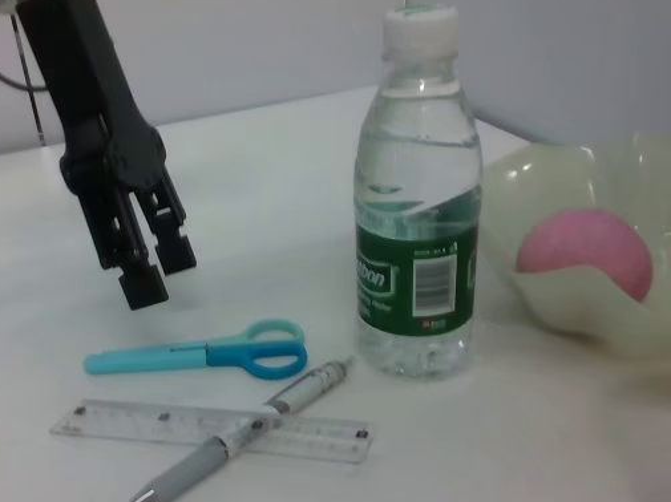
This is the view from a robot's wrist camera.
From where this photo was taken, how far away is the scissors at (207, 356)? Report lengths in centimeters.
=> 44.5 centimeters
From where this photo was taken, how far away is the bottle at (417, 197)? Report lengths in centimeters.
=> 36.7 centimeters
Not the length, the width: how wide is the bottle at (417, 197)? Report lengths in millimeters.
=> 59 millimeters
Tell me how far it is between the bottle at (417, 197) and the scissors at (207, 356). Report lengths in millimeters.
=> 150 millimeters
